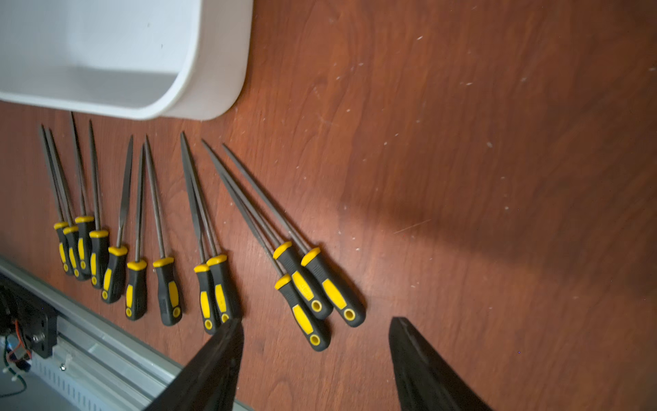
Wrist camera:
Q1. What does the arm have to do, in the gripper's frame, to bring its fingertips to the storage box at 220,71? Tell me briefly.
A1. 2.6in to the left, 3.6in up and 4.3in forward to get there.

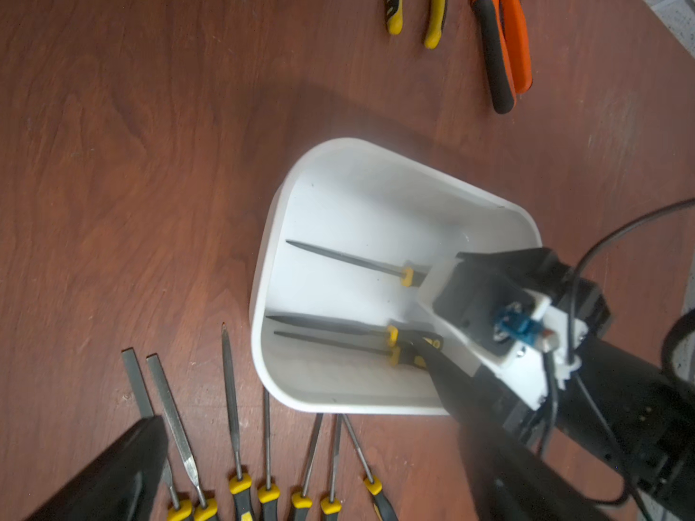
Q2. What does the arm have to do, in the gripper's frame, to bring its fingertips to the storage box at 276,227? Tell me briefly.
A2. 0.9in to the left, 0.5in up and 4.2in forward to get there.

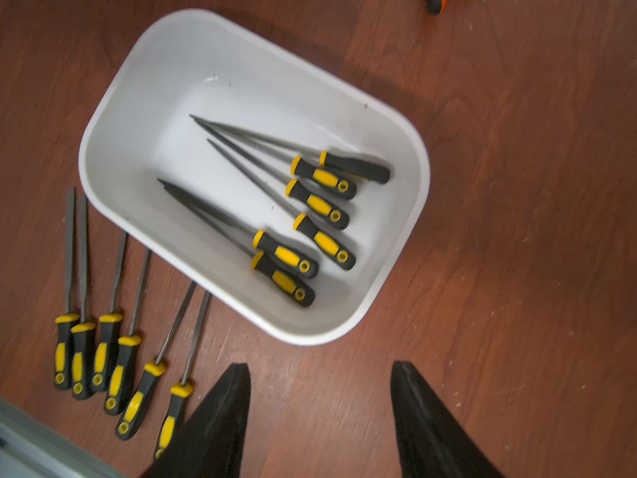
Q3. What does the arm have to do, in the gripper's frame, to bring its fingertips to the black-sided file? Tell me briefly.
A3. 0.9in to the right, 0.6in up and 6.7in forward to get there.

